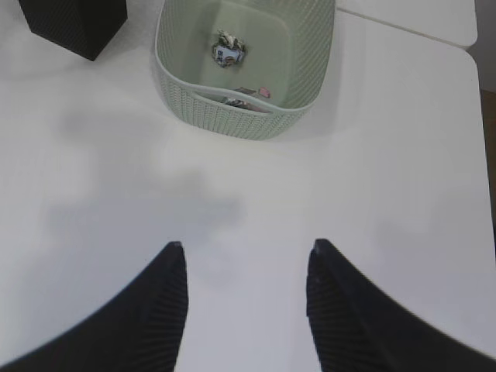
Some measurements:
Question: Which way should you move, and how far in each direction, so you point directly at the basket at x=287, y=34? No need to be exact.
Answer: right by 6 cm; up by 3 cm

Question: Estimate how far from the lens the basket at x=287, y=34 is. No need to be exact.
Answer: about 46 cm

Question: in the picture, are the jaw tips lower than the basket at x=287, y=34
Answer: yes

